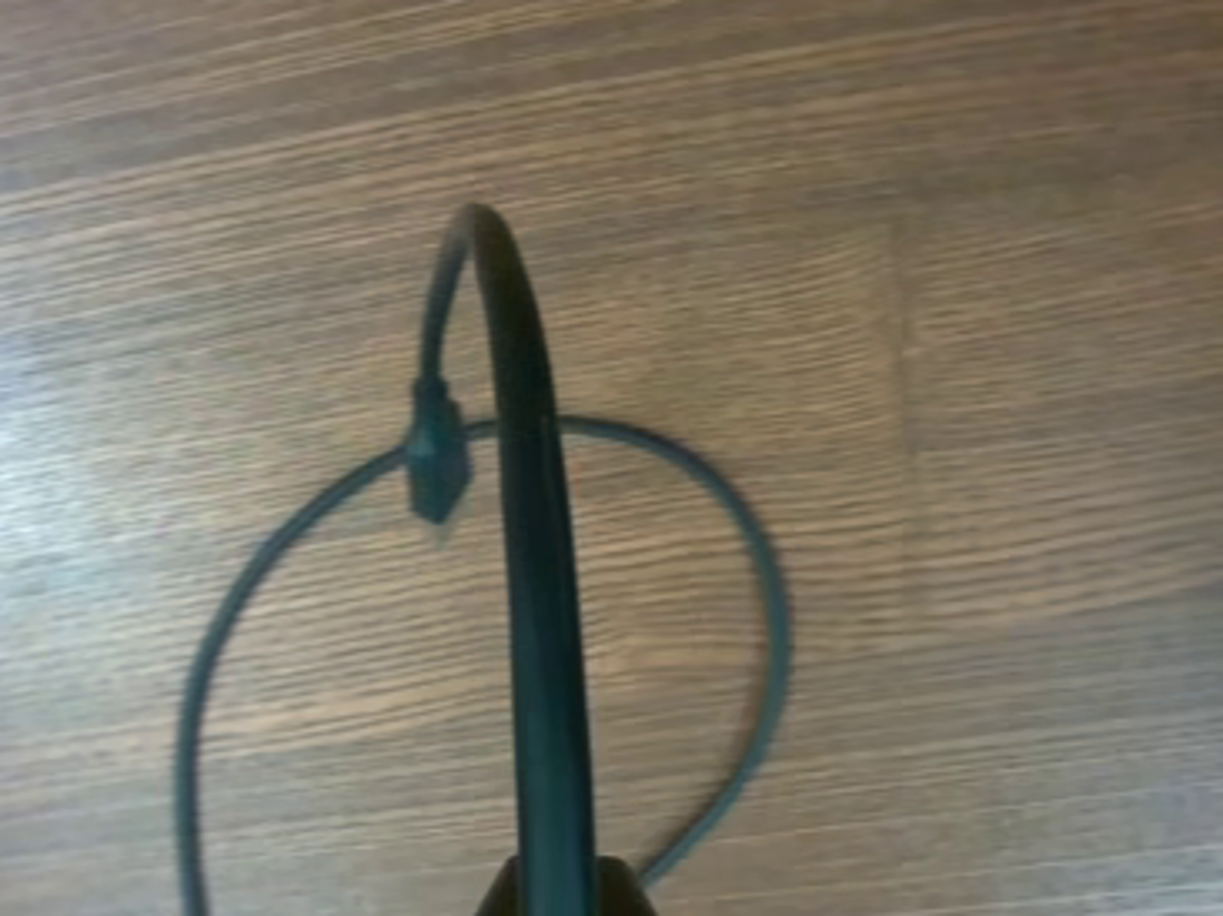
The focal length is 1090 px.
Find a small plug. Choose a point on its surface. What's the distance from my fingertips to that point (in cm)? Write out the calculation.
Where the fingertips would meet: pixel (568, 907), depth ≈ 9.5 cm
Small plug: pixel (436, 446), depth ≈ 26.9 cm
Ahead = object depth - fingertip depth = 26.9 - 9.5 = 17.4 cm
Right of the fingertips ≈ -3.3 cm
Down from the fingertips ≈ -5.0 cm
Straight-line distance = √(ahead² + right² + down²) = √(17.4² + (-3.3)² + (-5.0)²) = 18.4 cm
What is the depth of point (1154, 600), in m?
0.263
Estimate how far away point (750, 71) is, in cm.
25.8
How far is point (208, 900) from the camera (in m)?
0.285
